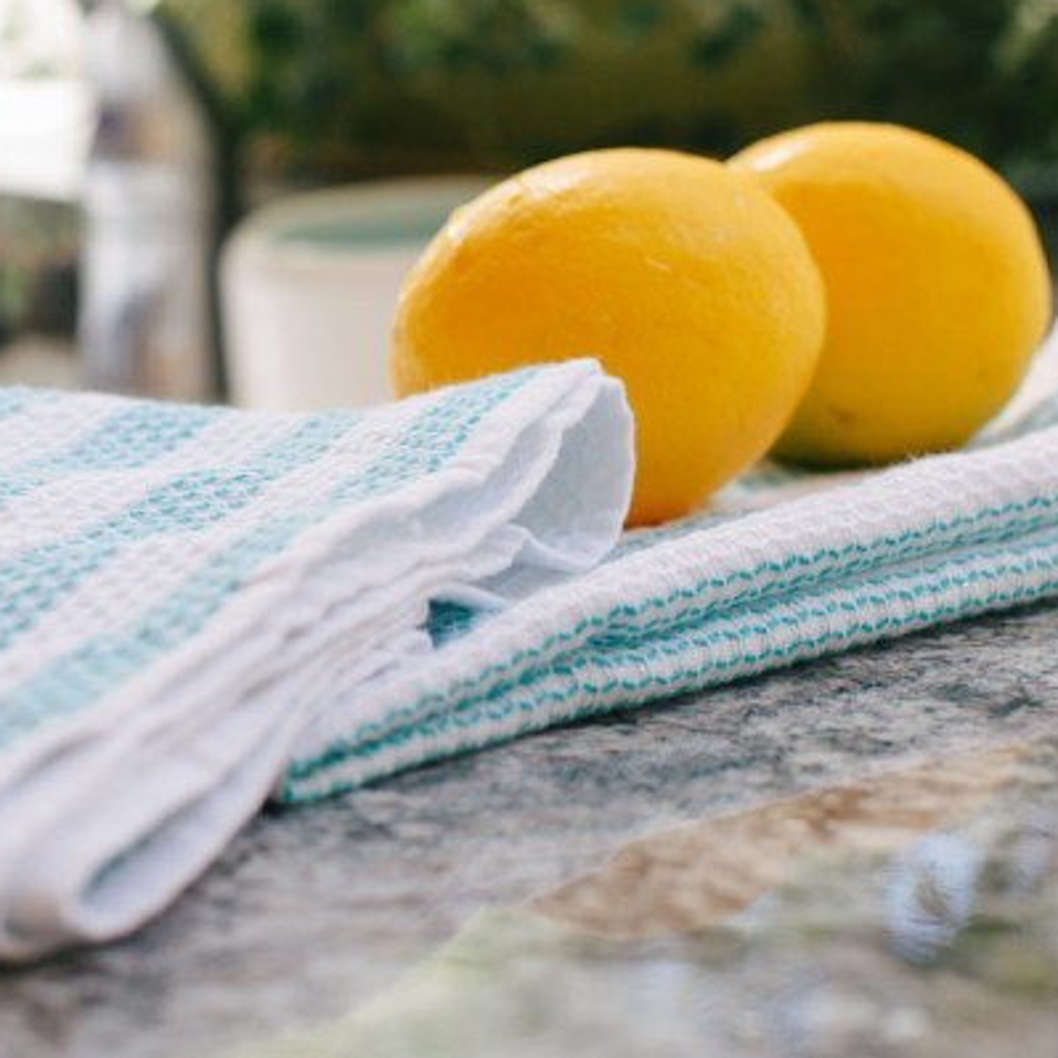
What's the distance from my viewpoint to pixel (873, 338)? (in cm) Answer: Approximately 83.0 cm.
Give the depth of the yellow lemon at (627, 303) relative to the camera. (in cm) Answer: About 78.0 cm from the camera.
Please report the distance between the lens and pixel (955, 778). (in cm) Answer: About 67.3 cm.
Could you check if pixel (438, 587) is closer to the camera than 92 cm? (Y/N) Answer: Y
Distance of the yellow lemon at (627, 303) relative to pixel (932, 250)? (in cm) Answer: Roughly 8.5 cm in a straight line.
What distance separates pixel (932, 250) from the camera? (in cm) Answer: 83.4 cm.
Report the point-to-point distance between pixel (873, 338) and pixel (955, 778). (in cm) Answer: approx 17.0 cm
